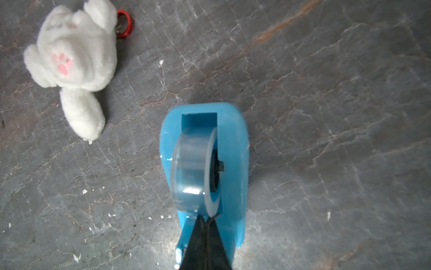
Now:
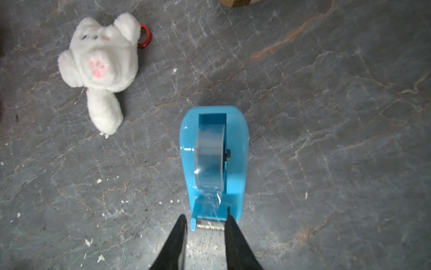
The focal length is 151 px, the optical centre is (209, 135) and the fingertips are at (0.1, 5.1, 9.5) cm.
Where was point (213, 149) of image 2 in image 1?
[197, 160]
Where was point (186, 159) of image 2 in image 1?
[168, 172]
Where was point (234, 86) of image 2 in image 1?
[233, 77]
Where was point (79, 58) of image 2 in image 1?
[42, 52]
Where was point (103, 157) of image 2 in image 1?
[88, 165]
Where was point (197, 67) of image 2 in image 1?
[187, 57]
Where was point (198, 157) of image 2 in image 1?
[178, 171]
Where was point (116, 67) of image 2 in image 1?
[84, 60]
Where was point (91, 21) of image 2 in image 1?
[62, 9]
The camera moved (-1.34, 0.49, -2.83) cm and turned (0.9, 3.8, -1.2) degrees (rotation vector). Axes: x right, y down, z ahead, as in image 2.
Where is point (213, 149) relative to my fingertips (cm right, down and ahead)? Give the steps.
Same point in image 1: (197, 160)
Lens distortion: small
Corrected for the turn = (197, 160) rotated by (-0.9, -3.8, 1.2) degrees = (186, 162)
Parallax in x = 186 - 213 = -27 px
Pixels from centre = 186 - 209 = -23 px
Depth = (focal length * move right - pixels from centre * move ahead) / parallax = (151 * (-1.34) - (-23) * (-2.83)) / (-27) = (-202.34 - 65.09) / (-27) = -267.43 / (-27) = 9.9 cm
Right of the camera = (x - centre x) * depth / focal length = (213 - 209) * 9.9 / 151 = 0.3 cm
Down from the camera = (y - centre y) * depth / focal length = (149 - 135) * 9.9 / 151 = 0.9 cm
From the fingertips = (right, down, depth) - fingertips = (0.3, 0.9, 9.9) - (0.1, 5.1, 9.5) = (0.2, -4.2, 0.4) cm
Is that point where the fingertips would close? no
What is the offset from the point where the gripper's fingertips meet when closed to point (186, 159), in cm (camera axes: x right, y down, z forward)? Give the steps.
Same point in image 1: (168, 172)
Lens distortion: small
Corrected for the turn = (168, 172) rotated by (-0.9, -3.8, 1.2) degrees = (156, 174)
Parallax in x = 156 - 186 = -30 px
Pixels from centre = 156 - 209 = -53 px
Depth = (focal length * move right - pixels from centre * move ahead) / parallax = (151 * (-1.34) - (-53) * (-2.83)) / (-30) = (-202.34 - 149.99) / (-30) = -352.33 / (-30) = 11.7 cm
Right of the camera = (x - centre x) * depth / focal length = (186 - 209) * 11.7 / 151 = -1.8 cm
Down from the camera = (y - centre y) * depth / focal length = (159 - 135) * 11.7 / 151 = 1.9 cm
From the fingertips = (right, down, depth) - fingertips = (-1.8, 1.9, 11.7) - (0.1, 5.1, 9.5) = (-1.9, -3.2, 2.2) cm
Is that point where the fingertips would close? no
